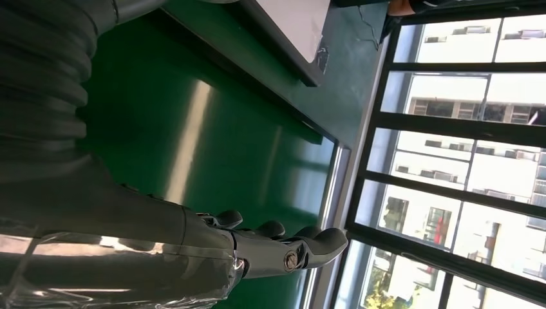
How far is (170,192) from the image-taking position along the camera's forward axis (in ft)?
1.159

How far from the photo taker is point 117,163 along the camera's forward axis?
0.293 meters

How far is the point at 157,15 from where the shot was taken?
28.1 centimetres

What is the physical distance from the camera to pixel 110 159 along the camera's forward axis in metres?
0.286

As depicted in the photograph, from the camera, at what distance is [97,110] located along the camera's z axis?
26.9 cm
